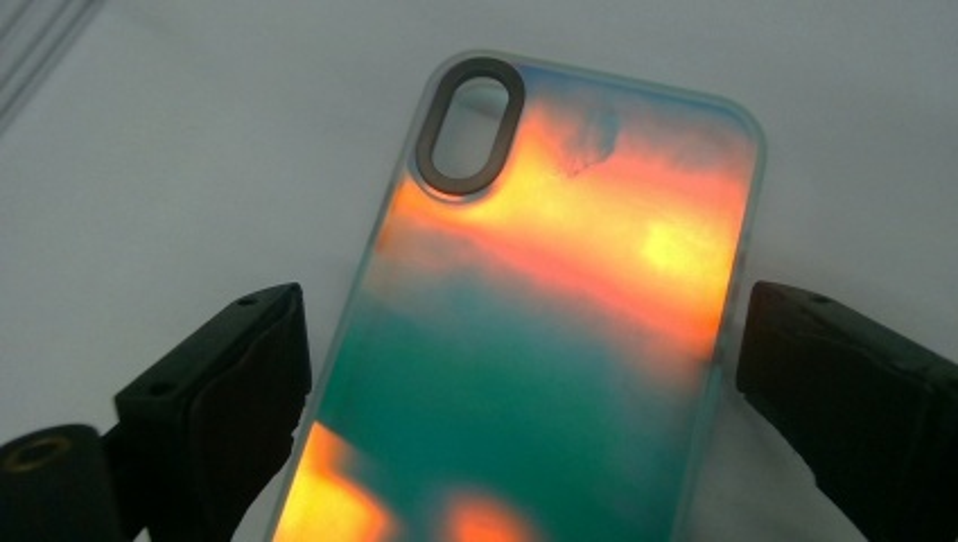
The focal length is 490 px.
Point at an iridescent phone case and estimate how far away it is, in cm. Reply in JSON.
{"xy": [507, 414], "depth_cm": 9.0}
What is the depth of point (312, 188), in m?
0.12
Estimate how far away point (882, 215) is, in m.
0.10
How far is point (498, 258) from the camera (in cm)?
10.6
